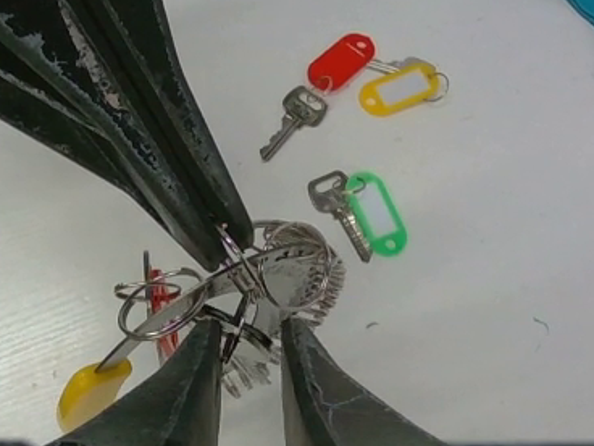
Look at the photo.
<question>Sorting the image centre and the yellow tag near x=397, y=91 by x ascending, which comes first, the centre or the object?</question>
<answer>the centre</answer>
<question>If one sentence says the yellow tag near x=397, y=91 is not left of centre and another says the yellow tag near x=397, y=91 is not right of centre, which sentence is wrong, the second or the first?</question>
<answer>the second</answer>
